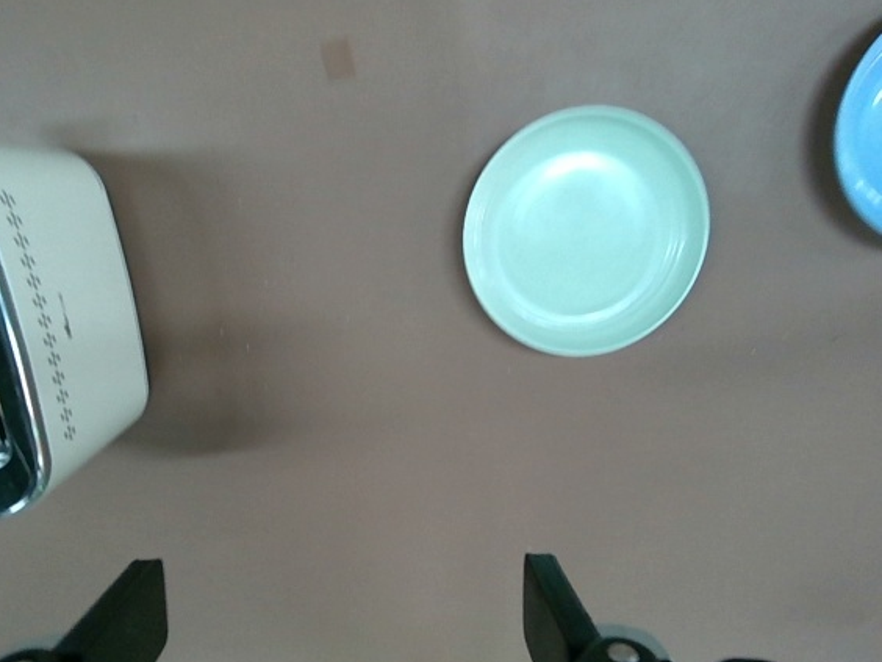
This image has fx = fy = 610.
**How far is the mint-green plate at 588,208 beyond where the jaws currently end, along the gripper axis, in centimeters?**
35.2cm.

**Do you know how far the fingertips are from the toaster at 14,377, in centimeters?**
30.9cm.

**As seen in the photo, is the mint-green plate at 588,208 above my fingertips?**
Yes.

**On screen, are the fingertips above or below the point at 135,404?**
Below.

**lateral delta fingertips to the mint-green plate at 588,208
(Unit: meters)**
Right by 0.178m.

